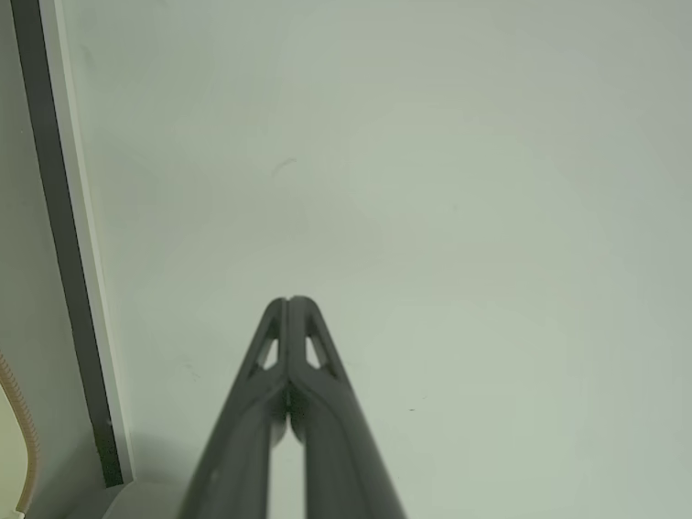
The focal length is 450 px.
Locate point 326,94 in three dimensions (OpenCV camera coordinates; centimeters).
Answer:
(-1.6, -12.8, 35.2)

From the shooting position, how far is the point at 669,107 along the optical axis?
0.34 m

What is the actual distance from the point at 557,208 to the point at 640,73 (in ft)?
0.34

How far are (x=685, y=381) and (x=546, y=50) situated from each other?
1.030ft

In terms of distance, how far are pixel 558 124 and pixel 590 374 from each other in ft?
0.74

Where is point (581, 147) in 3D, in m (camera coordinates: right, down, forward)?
(0.163, -0.078, 0.339)

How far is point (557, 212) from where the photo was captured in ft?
1.15

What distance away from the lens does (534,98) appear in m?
0.33

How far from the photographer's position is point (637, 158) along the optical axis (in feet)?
1.11

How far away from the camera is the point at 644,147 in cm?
33.6

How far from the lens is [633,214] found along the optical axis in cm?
35.3

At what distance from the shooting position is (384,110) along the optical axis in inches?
13.58

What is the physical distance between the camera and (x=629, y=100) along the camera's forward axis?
0.33 metres

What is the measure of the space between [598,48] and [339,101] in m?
0.18

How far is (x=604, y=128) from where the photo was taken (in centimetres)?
33.6

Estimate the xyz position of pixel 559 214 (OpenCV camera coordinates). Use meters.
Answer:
(0.154, -0.033, 0.352)
